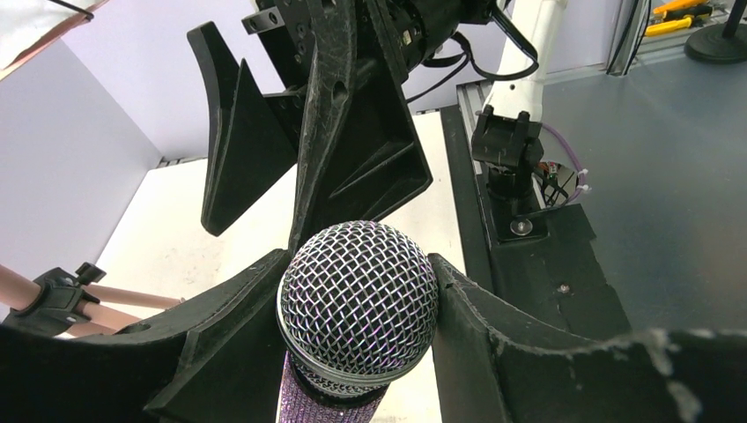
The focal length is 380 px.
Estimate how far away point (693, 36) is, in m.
0.69
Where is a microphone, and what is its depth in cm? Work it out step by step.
Pixel: (358, 286)
Edges: (278, 322), (435, 322)
Apparent span = 435 − 278 = 157 px
Actual span ≈ 4.3 cm
Depth = focal length × actual span ÷ apparent span = 380 × 4.3 ÷ 157 = 10.4 cm
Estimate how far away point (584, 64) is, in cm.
74.6
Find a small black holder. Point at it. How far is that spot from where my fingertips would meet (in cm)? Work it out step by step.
Where the fingertips would meet: at (358, 259), depth ≈ 14.9 cm
Small black holder: at (48, 317), depth ≈ 25.9 cm
Ahead = object depth − fingertip depth = 25.9 − 14.9 = 11.0 cm
Right of the fingertips ≈ -21.7 cm
Down from the fingertips ≈ 5.3 cm
Total distance = √(ahead² + right² + down²) = √(11.0² + (-21.7)² + 5.3²) = 24.9 cm
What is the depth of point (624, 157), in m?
0.59
